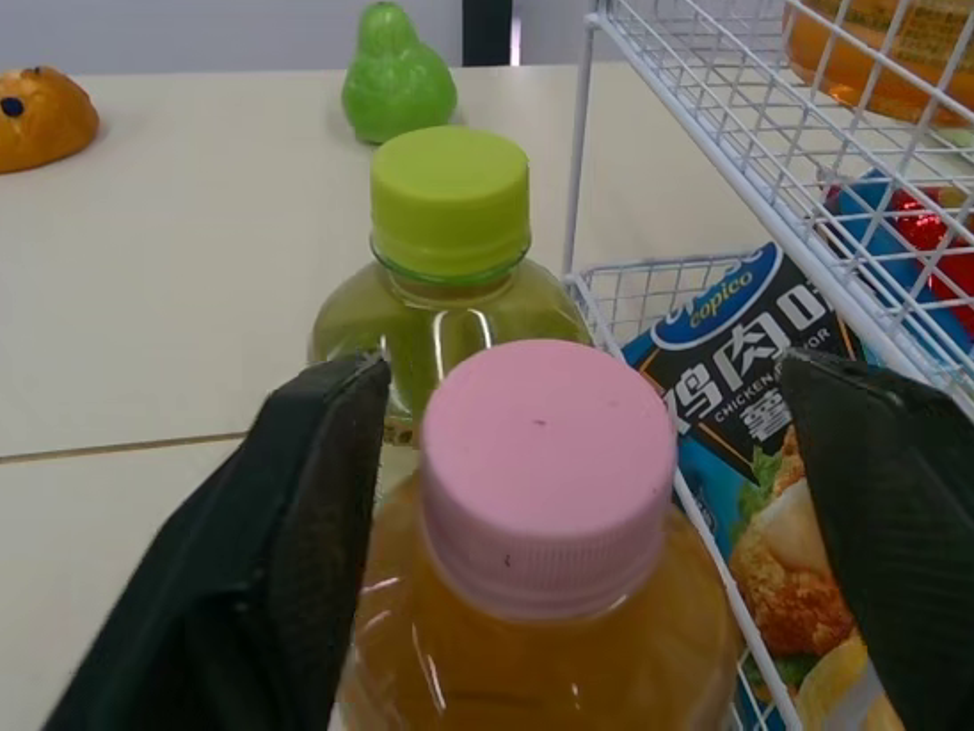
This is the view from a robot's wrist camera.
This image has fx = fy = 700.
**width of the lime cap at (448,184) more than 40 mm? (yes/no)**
no

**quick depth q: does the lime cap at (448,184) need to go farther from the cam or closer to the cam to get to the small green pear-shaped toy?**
farther

